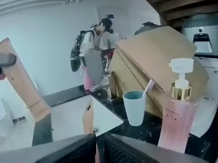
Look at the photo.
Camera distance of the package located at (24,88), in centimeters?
21cm.
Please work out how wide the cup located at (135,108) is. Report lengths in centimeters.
6cm.
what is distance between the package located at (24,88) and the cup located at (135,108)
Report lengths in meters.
0.34m.
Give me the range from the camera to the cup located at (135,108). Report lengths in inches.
14in.
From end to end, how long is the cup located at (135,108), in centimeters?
14cm.
